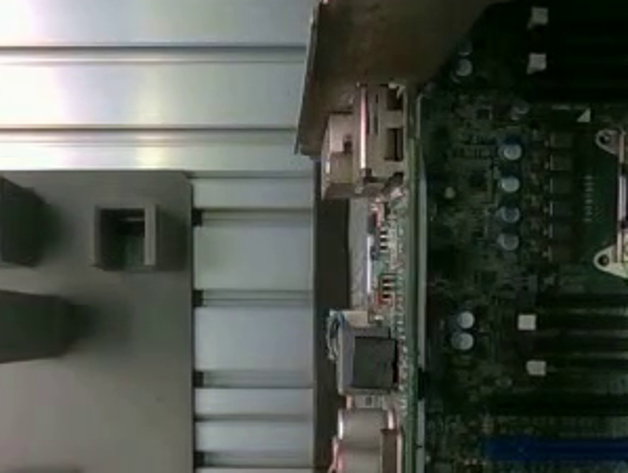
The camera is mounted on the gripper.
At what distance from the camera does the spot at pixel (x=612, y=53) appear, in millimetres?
Depth: 396 millimetres.
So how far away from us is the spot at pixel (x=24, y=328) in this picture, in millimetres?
Depth: 338 millimetres.
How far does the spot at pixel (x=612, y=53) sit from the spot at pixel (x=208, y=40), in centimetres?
Approximately 19 centimetres.
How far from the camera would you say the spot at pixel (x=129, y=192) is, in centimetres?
Its depth is about 41 centimetres.
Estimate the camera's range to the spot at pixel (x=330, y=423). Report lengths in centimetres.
It's about 38 centimetres away.
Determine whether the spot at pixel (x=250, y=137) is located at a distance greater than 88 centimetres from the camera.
No
